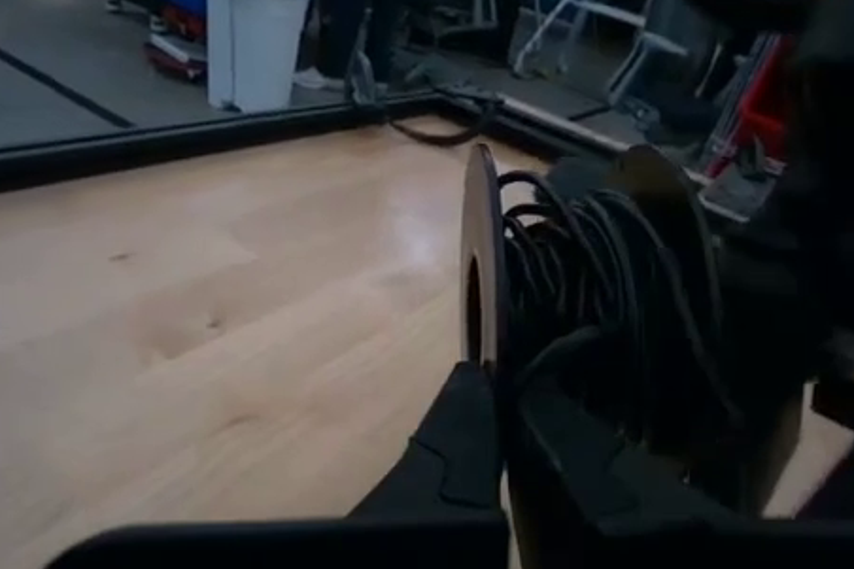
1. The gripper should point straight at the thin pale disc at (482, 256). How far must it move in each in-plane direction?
Roughly 0.2 in left and 0.9 in up.
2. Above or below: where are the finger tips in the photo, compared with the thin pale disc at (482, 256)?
The finger tips appear below the thin pale disc at (482, 256) in the photo.
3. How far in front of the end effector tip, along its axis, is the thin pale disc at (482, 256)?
Roughly 0.5 in.
